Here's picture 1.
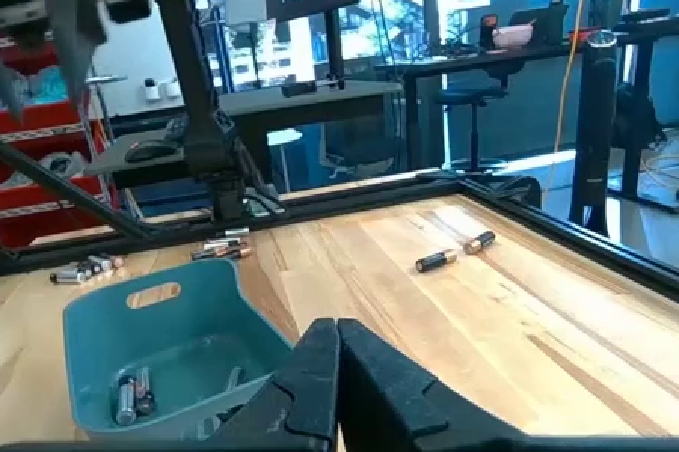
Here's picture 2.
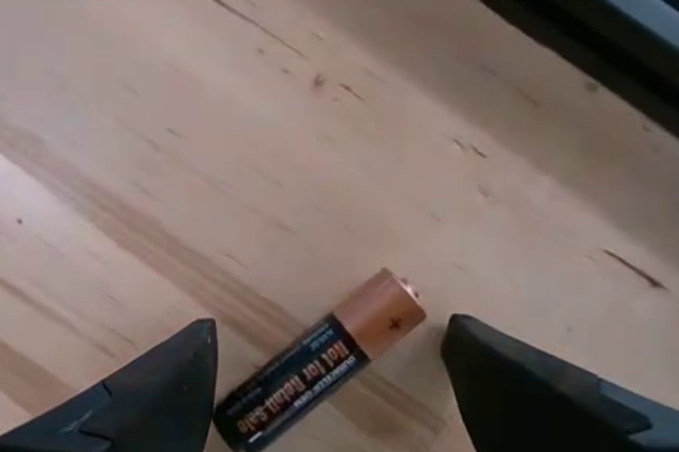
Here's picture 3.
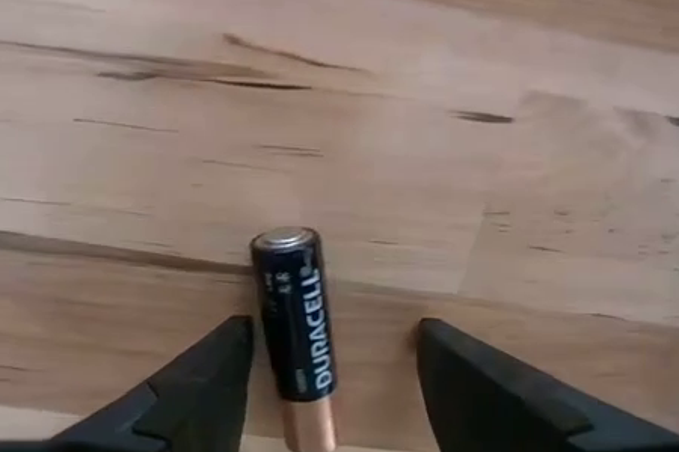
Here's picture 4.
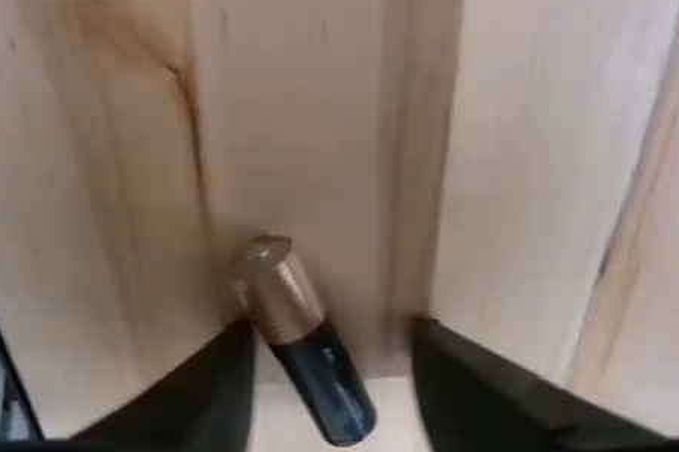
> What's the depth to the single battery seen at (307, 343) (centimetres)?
9.0 cm
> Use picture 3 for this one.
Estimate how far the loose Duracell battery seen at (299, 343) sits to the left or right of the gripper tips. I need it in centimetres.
Left by 0.9 cm
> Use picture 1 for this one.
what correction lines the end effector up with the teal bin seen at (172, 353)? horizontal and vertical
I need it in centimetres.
Left by 11.7 cm, down by 17.6 cm
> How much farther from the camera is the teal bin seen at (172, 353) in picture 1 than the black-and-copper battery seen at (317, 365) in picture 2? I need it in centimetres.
32.9 cm
